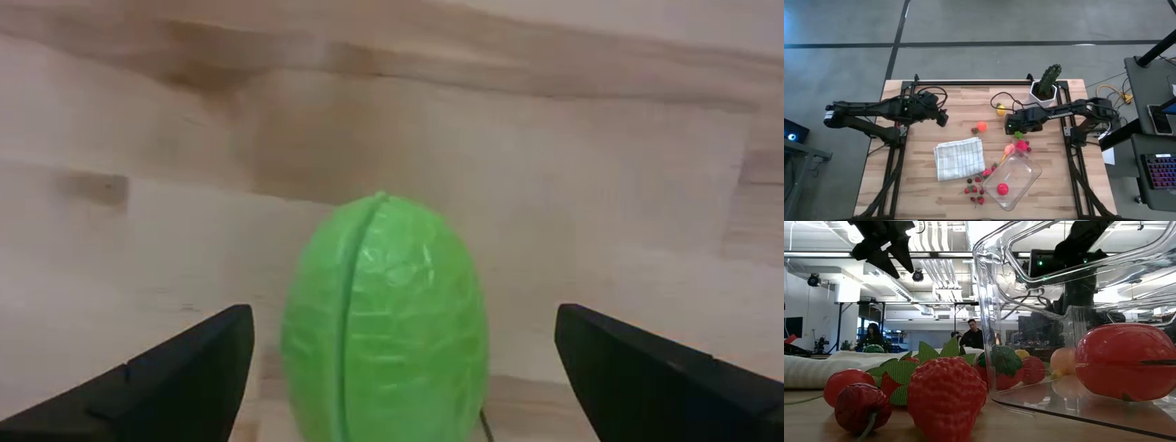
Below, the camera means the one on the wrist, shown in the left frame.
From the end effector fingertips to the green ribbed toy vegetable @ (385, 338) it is 1.8 centimeters.
